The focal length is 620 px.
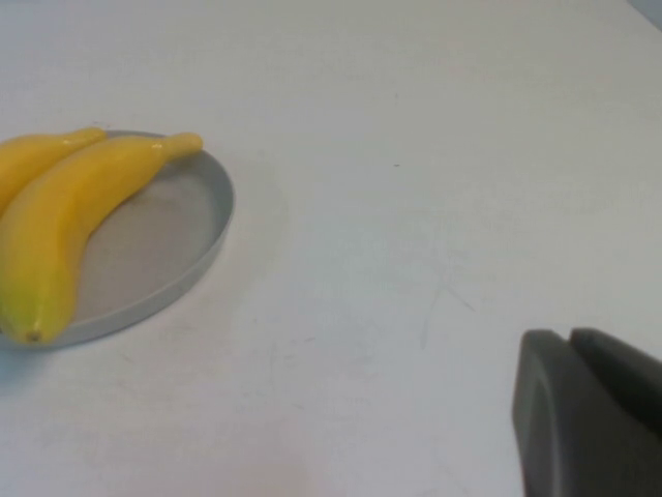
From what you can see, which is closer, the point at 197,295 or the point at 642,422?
the point at 642,422

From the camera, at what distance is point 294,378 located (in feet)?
0.887

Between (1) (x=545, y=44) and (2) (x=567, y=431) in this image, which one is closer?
(2) (x=567, y=431)

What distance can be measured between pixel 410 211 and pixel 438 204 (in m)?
0.018

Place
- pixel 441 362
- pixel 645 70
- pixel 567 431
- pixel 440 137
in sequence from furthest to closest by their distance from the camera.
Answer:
pixel 645 70 > pixel 440 137 > pixel 441 362 > pixel 567 431

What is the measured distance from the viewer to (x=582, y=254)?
13.05 inches

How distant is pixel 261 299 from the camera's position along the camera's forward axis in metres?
0.306

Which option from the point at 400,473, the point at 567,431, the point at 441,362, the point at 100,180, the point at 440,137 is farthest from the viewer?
the point at 440,137

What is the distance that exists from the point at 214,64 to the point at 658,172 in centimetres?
33.4

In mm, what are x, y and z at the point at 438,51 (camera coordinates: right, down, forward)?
(97, -172, 526)

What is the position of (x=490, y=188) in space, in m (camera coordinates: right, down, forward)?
(0.102, -0.040, 0.376)

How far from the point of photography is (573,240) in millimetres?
340

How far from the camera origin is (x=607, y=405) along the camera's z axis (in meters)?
0.087

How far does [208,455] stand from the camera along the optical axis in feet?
0.798

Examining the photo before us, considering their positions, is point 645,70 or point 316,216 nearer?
point 316,216

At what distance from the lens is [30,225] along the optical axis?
0.898 ft

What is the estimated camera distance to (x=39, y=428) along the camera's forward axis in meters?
0.252

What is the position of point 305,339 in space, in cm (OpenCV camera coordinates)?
(-0.8, 3.9, 28.7)

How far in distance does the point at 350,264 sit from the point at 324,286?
0.070 feet

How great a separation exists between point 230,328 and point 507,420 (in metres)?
0.128

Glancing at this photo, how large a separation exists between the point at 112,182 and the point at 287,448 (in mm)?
176

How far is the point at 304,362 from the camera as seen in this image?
277 mm

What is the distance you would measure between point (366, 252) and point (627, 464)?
0.263 metres
